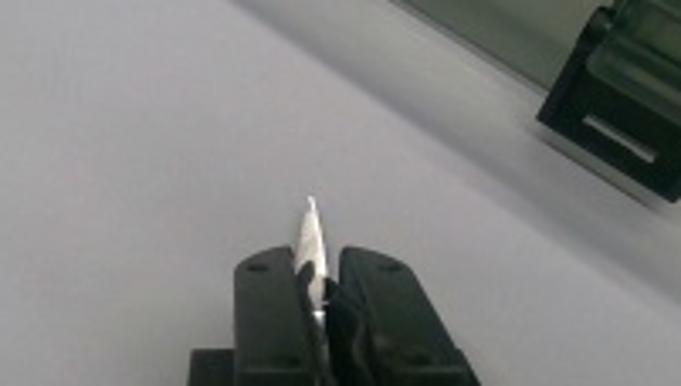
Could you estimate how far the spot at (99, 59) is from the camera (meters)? 0.140 m.
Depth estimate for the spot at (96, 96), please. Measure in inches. It's roughly 5.3 in from the lens.
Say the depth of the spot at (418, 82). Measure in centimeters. It's about 14.4 cm away.
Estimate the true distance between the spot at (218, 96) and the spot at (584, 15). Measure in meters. Roughly 0.063 m in a straight line.
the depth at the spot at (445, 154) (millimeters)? It's roughly 135 mm from the lens.
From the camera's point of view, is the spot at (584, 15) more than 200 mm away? no
